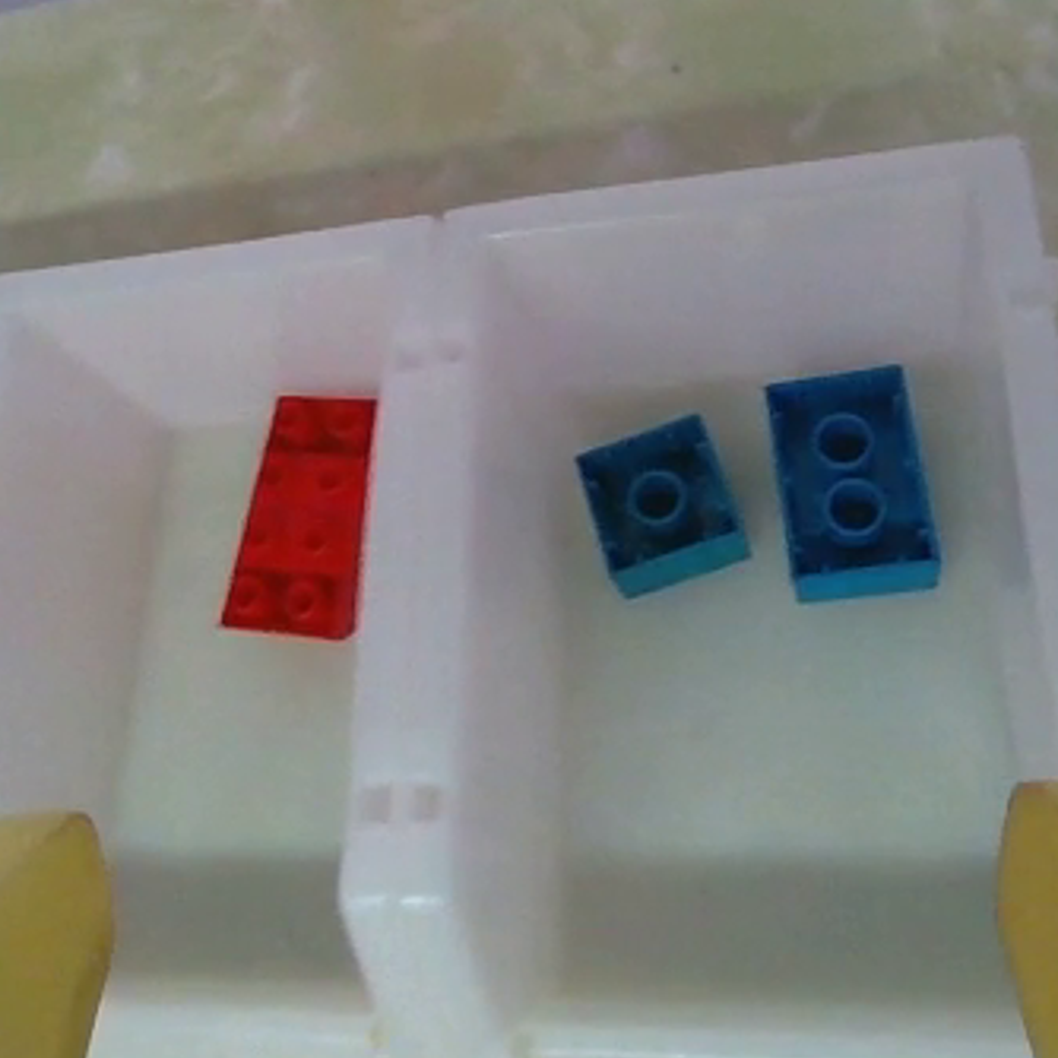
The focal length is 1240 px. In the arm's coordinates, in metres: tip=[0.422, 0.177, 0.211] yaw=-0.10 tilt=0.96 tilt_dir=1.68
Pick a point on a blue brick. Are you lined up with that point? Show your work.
Blue brick: pixel (844, 432)
Where the gripper would land if lowered vertically: (822, 970)
Gap right in the picture ≈ 0.021 m
Gap up in the picture ≈ 0.111 m
Picture right, in the arm's axes = (cos(yaw), sin(yaw)) = (cos(-0.10), sin(-0.10)) = (0.995, -0.100)
Picture up, in the arm's axes = (-sin(yaw), cos(yaw)) = (0.100, 0.995)
Move = gap right × picture right + gap up × picture up = 0.021 × (0.995, -0.100) + 0.111 × (0.100, 0.995) = (0.032, 0.108) m
New position = tip + move = (0.422, 0.177) + (0.032, 0.108) = (0.454, 0.285) m
Length of the move = √(0.032² + 0.108²) = 0.113 m
Lined up (within 0.02 m)? 0.113 ≥ 0.02, so no
